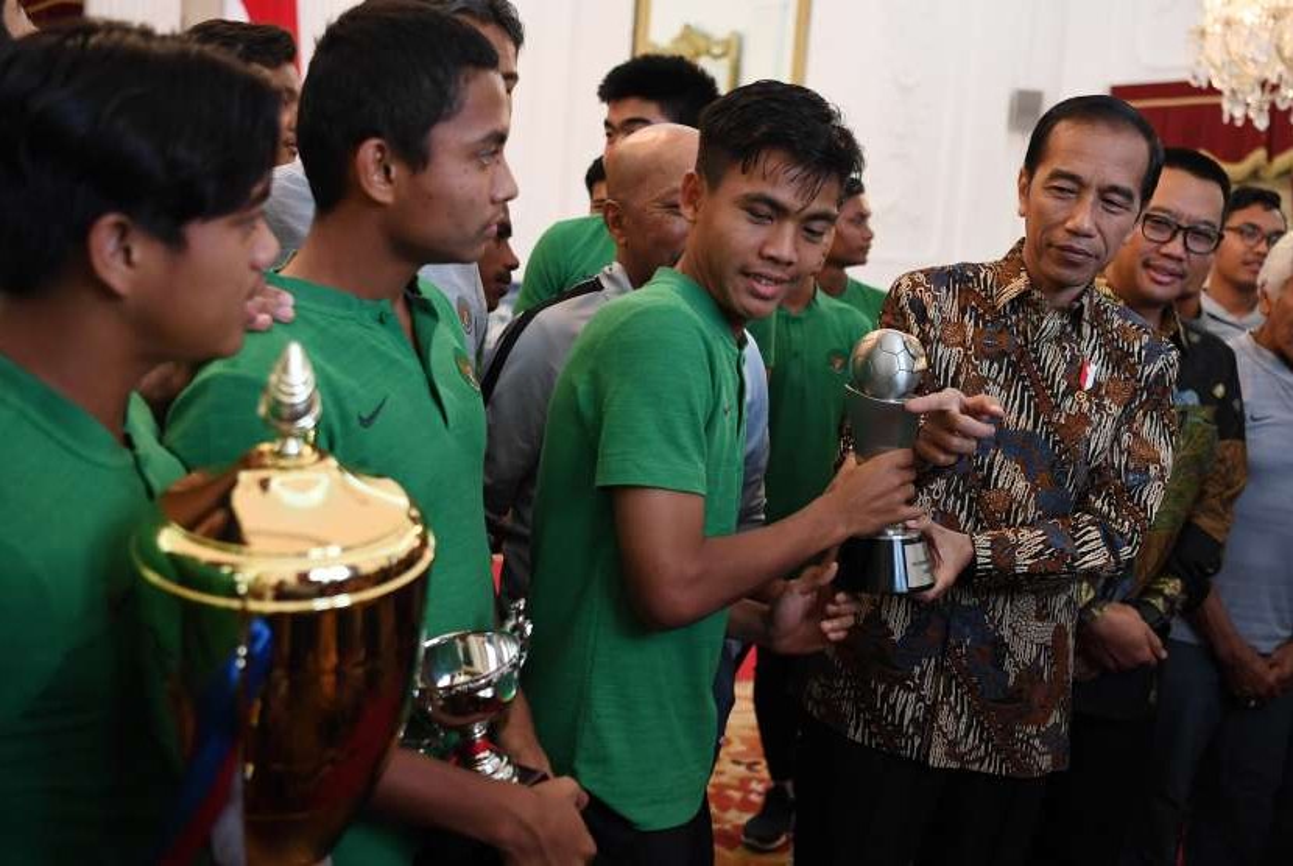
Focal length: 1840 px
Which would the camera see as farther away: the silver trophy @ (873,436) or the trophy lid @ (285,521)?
The silver trophy lies farther out.

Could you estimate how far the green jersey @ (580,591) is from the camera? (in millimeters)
Approximately 1971 mm.

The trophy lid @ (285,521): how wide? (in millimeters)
199 mm wide.

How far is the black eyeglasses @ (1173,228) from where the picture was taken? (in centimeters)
283 cm, roughly.

